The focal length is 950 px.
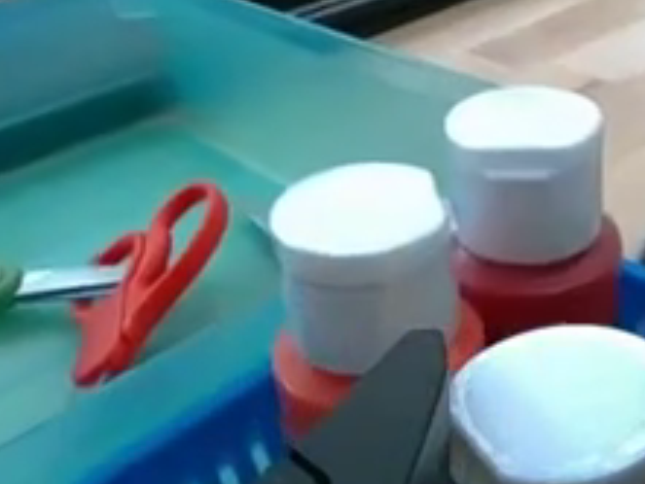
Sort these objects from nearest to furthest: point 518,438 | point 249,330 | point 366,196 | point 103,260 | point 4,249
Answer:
point 518,438 < point 366,196 < point 249,330 < point 103,260 < point 4,249

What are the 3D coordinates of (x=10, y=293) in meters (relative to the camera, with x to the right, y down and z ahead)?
(-0.094, 0.015, 0.311)

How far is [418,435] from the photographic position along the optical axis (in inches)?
3.08

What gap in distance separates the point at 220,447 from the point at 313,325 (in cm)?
5.4

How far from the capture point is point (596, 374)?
0.097 meters

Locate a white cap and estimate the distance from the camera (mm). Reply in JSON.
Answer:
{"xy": [567, 453], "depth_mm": 89}

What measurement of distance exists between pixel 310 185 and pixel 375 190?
0.033 feet

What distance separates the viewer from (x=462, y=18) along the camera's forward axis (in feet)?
1.626

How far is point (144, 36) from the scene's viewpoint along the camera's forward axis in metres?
0.411

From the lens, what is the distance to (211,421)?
17.8 cm

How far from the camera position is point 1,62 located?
38.8 cm

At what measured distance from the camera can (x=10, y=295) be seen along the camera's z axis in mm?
312

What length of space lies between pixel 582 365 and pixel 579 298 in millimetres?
60

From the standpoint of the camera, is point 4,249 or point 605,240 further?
point 4,249

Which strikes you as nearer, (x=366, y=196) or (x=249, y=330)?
(x=366, y=196)

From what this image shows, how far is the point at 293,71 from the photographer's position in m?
0.332

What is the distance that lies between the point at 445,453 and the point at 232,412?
0.319 feet

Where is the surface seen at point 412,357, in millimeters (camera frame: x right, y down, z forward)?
(10, 12, 98)
